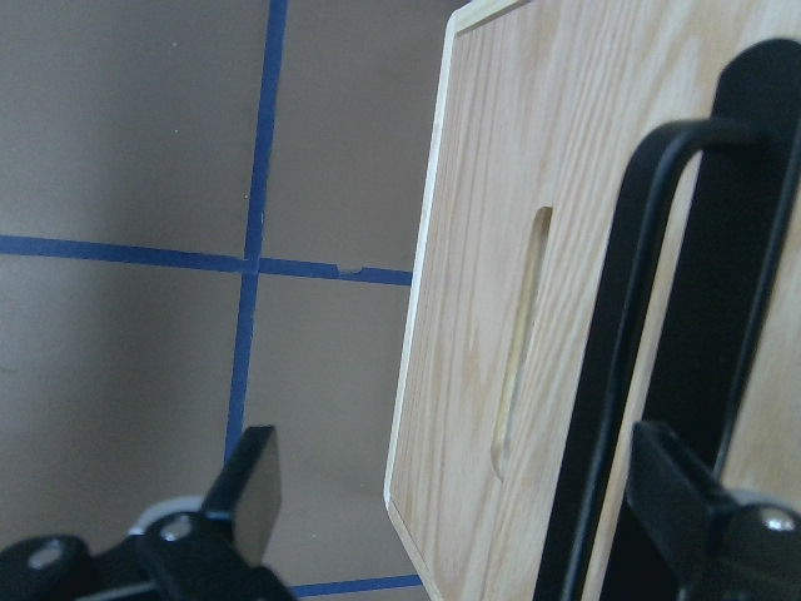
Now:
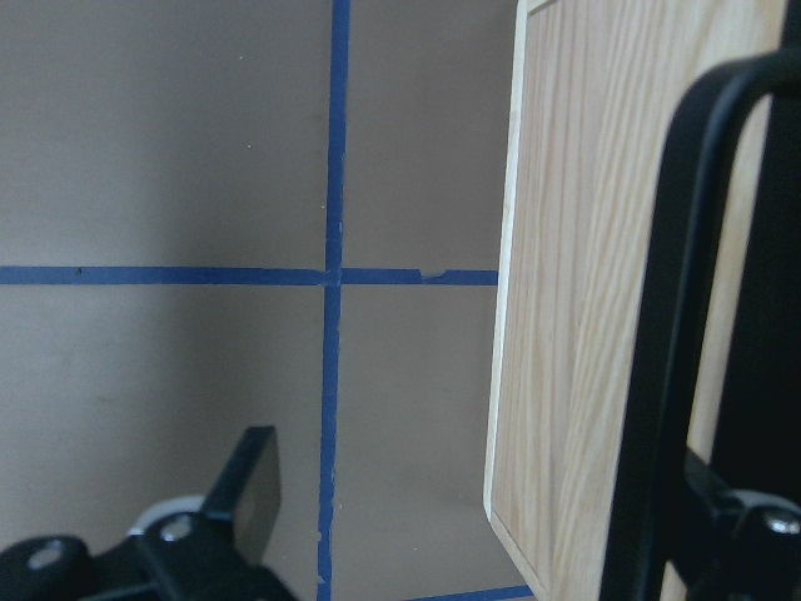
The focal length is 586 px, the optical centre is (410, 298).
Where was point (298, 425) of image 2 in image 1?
[206, 407]
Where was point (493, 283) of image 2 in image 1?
[406, 283]
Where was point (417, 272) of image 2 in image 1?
[334, 267]
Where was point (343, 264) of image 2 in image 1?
[262, 254]
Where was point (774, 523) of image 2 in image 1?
on the gripper
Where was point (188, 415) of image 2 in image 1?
[93, 391]
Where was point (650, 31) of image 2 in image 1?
[549, 66]
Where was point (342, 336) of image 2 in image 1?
[256, 323]
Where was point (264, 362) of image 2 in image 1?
[176, 343]
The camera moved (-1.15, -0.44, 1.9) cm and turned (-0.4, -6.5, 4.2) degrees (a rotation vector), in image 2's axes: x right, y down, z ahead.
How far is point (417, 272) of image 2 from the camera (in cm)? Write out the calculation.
Match in image 1: (334, 267)
Lens distortion: small
Without the rotation = (334, 267) rotated by (0.4, 6.5, -4.2) degrees = (399, 266)
Shift in x = 399 - 417 = -18 px
Pixels from centre = 399 - 410 = -11 px
Depth = (focal length * move right - pixels from centre * move ahead) / shift = (586 * (-1.15) - (-11) * 1.9) / (-18) = (-673.9 - (-20.9)) / (-18) = -653 / (-18) = 36.3 cm
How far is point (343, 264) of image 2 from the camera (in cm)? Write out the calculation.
Match in image 1: (262, 254)
Lens distortion: small
Without the rotation = (262, 254) rotated by (0.4, 6.5, -4.2) degrees = (328, 259)
Shift in x = 328 - 343 = -15 px
Pixels from centre = 328 - 410 = -82 px
Depth = (focal length * move right - pixels from centre * move ahead) / shift = (586 * (-1.15) - (-82) * 1.9) / (-15) = (-673.9 - (-155.8)) / (-15) = -518.1 / (-15) = 34.5 cm
